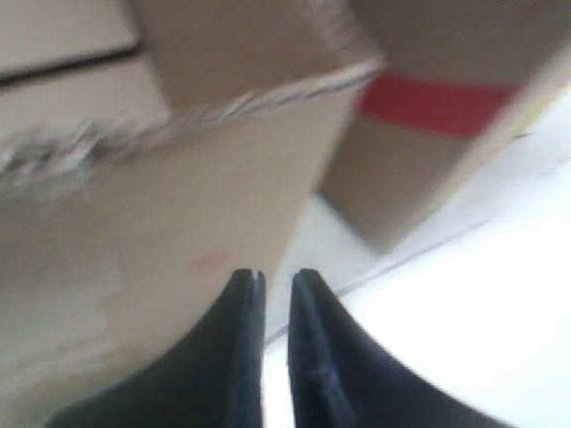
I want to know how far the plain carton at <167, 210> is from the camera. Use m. 0.141 m
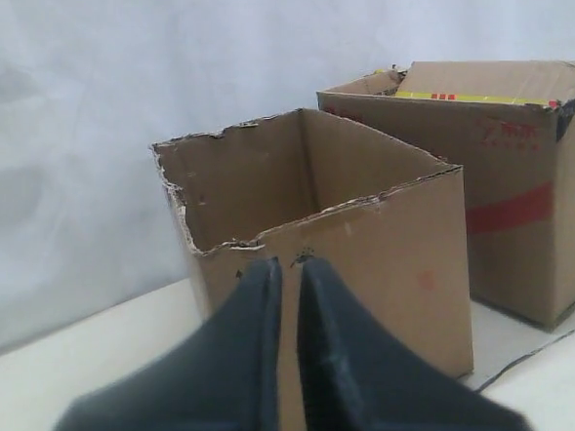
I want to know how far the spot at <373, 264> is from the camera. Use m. 0.353 m
